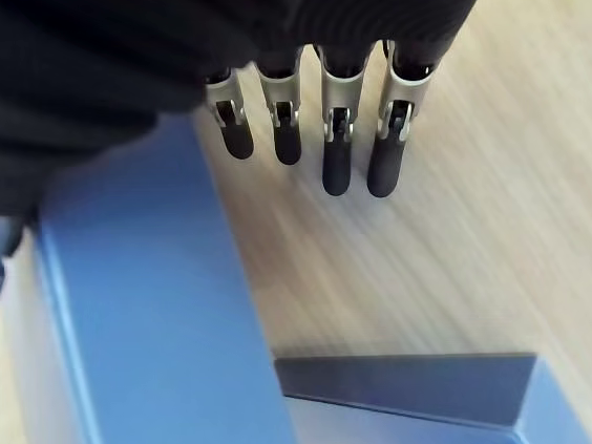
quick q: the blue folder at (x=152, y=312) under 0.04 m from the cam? nope
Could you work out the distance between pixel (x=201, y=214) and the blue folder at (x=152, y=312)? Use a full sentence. The Euclidean distance from pixel (x=201, y=214) to the blue folder at (x=152, y=312) measures 0.025 m.
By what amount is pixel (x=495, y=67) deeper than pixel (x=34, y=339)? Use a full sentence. The difference in camera distance, pixel (x=495, y=67) minus pixel (x=34, y=339), is 0.029 m.
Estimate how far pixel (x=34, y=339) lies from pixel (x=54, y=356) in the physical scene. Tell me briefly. Straight-line distance, pixel (x=54, y=356) to pixel (x=34, y=339): 0.020 m.
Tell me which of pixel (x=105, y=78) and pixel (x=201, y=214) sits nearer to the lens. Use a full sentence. Checking pixel (x=105, y=78) against pixel (x=201, y=214), the one with less depth is pixel (x=105, y=78).
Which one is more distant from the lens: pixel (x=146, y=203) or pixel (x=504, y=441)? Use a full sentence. Looking at pixel (x=146, y=203) and pixel (x=504, y=441), the one further back is pixel (x=504, y=441).
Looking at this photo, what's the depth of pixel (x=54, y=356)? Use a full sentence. The picture puts pixel (x=54, y=356) at a depth of 0.061 m.
